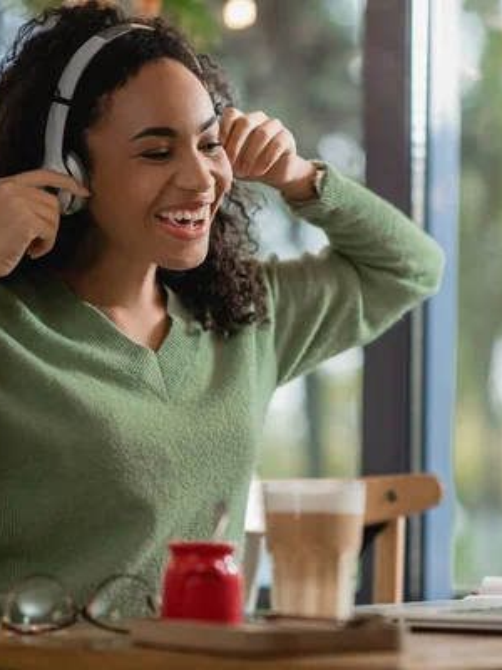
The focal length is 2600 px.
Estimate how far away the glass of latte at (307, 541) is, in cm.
223.2
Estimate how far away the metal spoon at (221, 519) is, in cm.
274.6
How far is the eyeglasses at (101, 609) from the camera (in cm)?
225.5
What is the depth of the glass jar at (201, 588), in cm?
220.3
